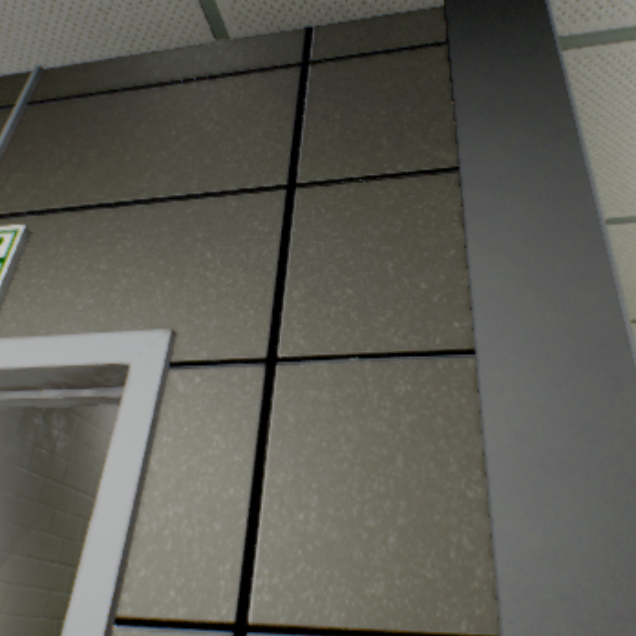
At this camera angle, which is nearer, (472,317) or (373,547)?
(373,547)

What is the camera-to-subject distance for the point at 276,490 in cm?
115

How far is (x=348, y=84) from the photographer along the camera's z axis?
1665mm

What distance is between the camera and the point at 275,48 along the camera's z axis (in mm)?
1829

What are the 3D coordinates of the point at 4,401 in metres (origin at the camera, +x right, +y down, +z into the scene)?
(-0.79, 0.20, 1.52)

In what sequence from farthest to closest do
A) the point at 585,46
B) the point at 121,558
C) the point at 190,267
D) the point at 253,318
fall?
the point at 585,46 > the point at 190,267 > the point at 253,318 > the point at 121,558

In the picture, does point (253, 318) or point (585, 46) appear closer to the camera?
point (253, 318)

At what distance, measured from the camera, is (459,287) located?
127cm

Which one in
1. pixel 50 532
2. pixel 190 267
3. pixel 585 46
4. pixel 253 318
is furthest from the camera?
pixel 50 532

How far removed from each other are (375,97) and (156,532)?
1.22 meters

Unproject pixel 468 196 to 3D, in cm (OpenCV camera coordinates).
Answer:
(35, -29, 134)

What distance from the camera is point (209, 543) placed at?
1.13m

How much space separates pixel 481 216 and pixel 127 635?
108 centimetres

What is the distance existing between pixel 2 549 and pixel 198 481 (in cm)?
340

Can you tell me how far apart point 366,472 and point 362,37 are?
133 centimetres

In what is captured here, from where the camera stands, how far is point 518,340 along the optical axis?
115 centimetres

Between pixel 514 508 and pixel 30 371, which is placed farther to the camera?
pixel 30 371

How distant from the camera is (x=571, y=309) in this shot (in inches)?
45.3

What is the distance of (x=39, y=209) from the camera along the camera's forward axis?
1.70m

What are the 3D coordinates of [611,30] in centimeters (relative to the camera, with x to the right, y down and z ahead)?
(95, -93, 179)

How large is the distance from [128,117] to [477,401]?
138 centimetres

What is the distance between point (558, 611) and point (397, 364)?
50 centimetres

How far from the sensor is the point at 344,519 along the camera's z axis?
110 centimetres
